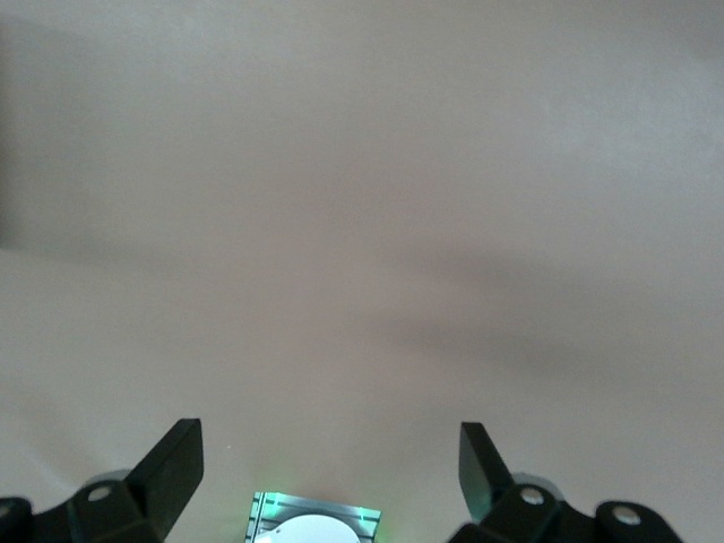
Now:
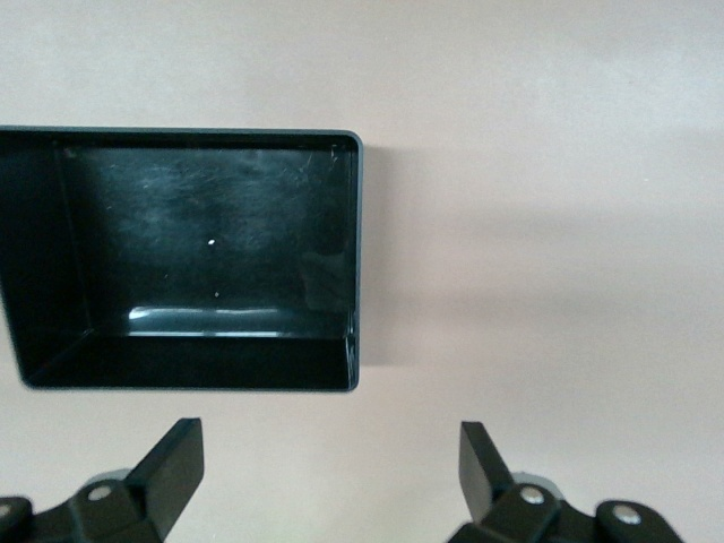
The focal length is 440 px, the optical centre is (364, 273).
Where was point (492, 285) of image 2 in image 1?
[550, 242]
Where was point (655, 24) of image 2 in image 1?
out of view
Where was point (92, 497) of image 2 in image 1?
on the gripper
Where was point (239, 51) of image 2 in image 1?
out of view
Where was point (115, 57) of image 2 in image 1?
out of view
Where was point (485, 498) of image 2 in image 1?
on the gripper
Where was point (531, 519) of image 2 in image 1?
on the gripper
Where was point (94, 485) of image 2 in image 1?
on the gripper
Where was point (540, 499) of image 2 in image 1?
on the gripper
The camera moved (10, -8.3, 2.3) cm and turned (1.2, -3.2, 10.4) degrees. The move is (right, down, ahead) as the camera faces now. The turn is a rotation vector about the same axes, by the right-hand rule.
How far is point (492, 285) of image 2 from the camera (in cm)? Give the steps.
In image 1: (550, 242)
Lens distortion: small
Corrected for the turn = (550, 242) rotated by (-1.2, 3.2, -10.4) degrees = (571, 214)
Disparity in x = 571 - 492 = 79 px
Pixels from centre = 571 - 364 = 207 px
Depth = (focal length × move right - pixels from centre × move ahead) / disparity = (440 × 10 - 207 × 2.3) / 79 = (4400 - 476.1) / 79 = 3923.9 / 79 = 49.7 cm
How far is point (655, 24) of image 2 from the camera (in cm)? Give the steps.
In image 1: out of view, so can't triangulate
Depth by eye ≈ 41.9 cm
